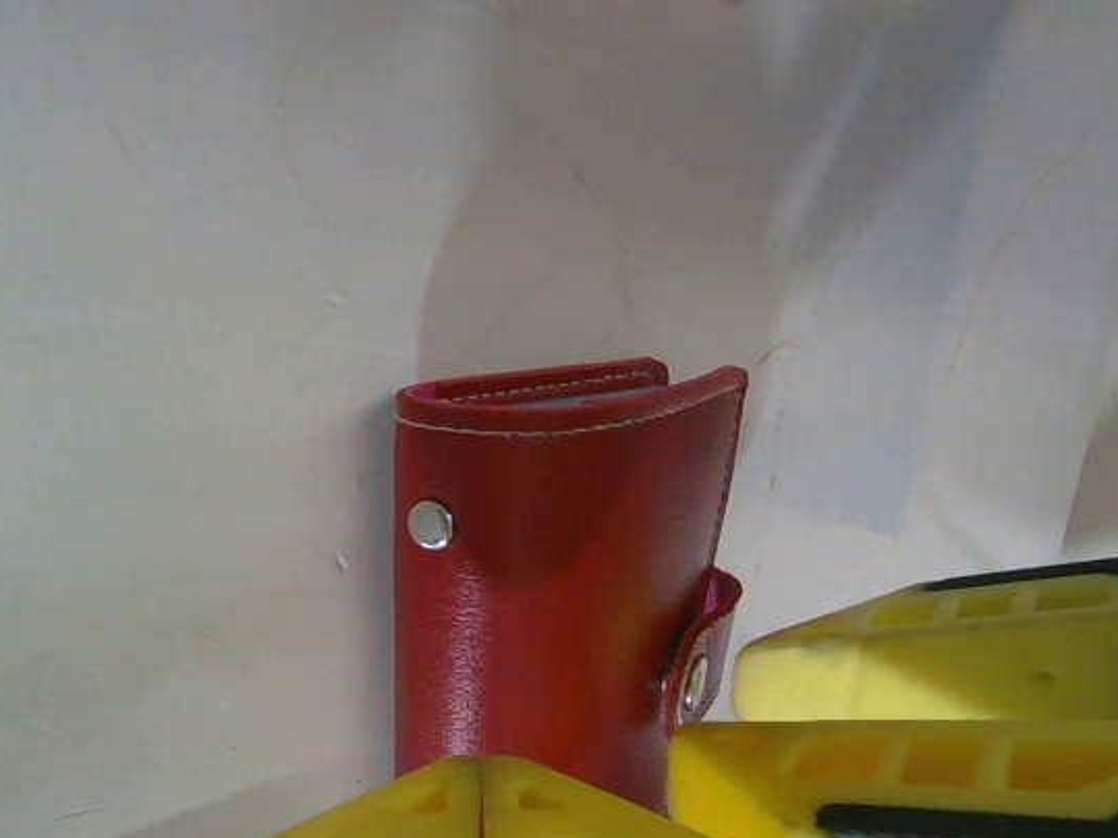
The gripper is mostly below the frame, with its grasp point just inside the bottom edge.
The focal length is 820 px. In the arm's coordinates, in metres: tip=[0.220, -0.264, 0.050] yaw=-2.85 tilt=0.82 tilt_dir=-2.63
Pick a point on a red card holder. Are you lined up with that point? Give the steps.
Red card holder: pixel (563, 602)
Going straight down, the gripper lands at: (313, 698)
Gap right in the image ≈ 0.025 m
Gap up in the image ≈ 0.014 m
Image right, in the arm's axes = (cos(yaw), sin(yaw)) = (cos(-2.85), sin(-2.85)) = (-0.958, -0.287)
Image up, in the arm's axes = (-sin(yaw), cos(yaw)) = (0.287, -0.958)
Move = gap right × image right + gap up × image up = 0.025 × (-0.958, -0.287) + 0.014 × (0.287, -0.958) = (-0.020, -0.021) m
New position = tip + move = (0.220, -0.264) + (-0.020, -0.021) = (0.200, -0.285) m
Distance to move = √((-0.020)² + (-0.021)²) = 0.029 m
Lined up (within 0.02 m)? 0.029 ≥ 0.02, so no
